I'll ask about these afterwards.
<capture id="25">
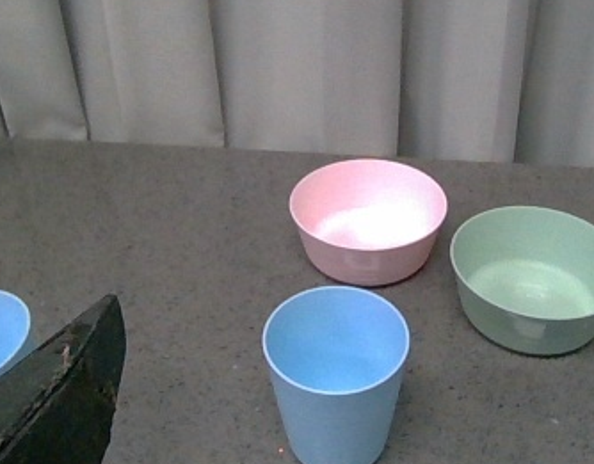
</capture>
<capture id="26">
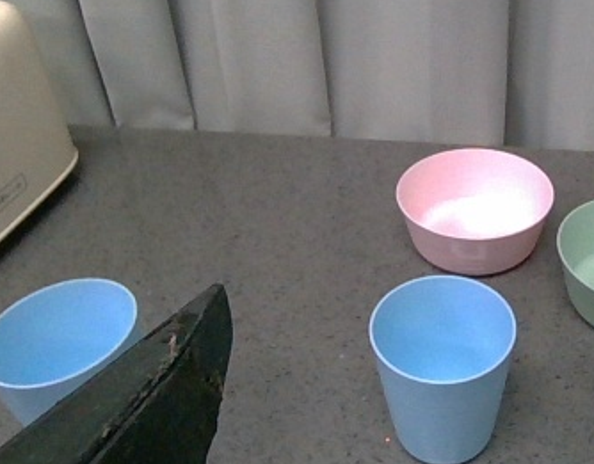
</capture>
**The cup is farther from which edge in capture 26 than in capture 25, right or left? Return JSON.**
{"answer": "left"}

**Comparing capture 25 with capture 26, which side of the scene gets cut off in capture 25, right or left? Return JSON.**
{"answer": "left"}

